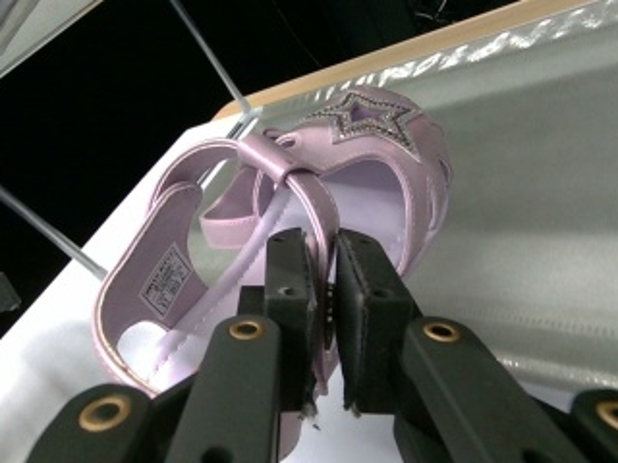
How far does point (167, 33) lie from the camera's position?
1208 millimetres

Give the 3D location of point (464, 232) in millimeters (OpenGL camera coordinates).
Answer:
(78, -1, -219)

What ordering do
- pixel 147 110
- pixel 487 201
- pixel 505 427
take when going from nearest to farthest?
pixel 505 427 < pixel 487 201 < pixel 147 110

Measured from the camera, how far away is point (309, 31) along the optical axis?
62.64 inches

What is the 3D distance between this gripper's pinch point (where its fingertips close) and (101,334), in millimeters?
68

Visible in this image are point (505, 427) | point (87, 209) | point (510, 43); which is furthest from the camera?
point (87, 209)

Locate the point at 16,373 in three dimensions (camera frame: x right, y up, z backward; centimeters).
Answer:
(-28.4, -13.8, -38.4)

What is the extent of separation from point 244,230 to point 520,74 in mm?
209

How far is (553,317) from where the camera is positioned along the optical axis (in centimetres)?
16.8

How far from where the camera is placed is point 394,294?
0.251 ft

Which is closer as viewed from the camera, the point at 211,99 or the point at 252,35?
the point at 211,99

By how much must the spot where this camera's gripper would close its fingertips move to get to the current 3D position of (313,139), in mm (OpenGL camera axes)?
(1, 40, -40)

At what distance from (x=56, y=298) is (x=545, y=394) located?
478 mm

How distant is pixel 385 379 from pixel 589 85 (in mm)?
242

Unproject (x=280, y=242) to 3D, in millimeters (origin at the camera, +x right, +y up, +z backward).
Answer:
(-7, -2, -98)

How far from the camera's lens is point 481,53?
32.5cm

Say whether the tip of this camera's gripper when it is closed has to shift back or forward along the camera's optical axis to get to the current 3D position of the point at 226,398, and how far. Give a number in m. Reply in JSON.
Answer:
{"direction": "back", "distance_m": 0.059}

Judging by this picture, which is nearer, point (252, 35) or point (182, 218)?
point (182, 218)

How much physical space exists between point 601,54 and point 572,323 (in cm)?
17.9

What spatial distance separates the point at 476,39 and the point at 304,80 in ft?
0.767

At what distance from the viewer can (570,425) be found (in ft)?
0.185

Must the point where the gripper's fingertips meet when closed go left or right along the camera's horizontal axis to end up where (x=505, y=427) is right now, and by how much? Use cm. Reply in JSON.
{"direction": "right", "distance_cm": 2.3}

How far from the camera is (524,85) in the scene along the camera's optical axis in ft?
0.893

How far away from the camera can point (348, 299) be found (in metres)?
0.085

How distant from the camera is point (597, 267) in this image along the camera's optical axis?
6.82 inches

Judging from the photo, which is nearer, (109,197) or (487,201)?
(487,201)

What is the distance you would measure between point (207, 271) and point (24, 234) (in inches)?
35.36
